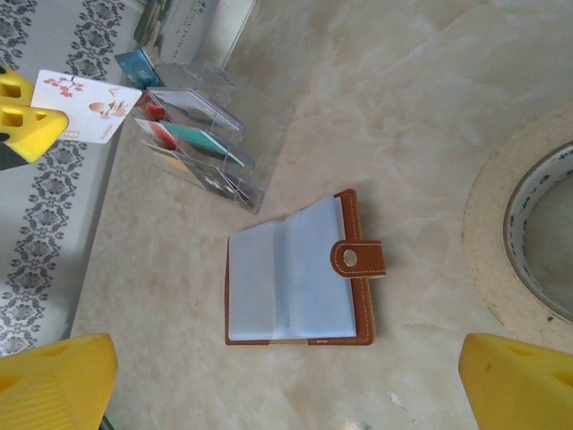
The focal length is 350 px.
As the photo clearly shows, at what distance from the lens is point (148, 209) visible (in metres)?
0.51

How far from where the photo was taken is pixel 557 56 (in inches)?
7.40

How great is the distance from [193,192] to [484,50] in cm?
32.5

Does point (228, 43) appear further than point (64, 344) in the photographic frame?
Yes

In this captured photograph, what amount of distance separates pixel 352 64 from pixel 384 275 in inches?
7.03

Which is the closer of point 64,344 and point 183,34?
point 64,344

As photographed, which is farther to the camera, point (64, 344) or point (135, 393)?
point (135, 393)

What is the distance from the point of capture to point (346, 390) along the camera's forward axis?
0.769ft

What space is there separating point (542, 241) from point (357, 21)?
0.738 ft

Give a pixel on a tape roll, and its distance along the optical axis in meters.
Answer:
(528, 233), 0.180 meters

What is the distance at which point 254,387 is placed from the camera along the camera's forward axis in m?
0.29

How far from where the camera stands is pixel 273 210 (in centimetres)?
32.1

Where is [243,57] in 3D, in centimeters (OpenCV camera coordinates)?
(-5.0, -18.8, 41.1)

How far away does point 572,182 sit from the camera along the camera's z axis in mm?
172

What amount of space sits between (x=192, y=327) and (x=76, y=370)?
0.31 meters

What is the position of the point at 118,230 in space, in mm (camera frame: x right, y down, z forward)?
(-276, 19, 575)

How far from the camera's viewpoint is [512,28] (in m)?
0.21

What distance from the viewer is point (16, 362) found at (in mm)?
73
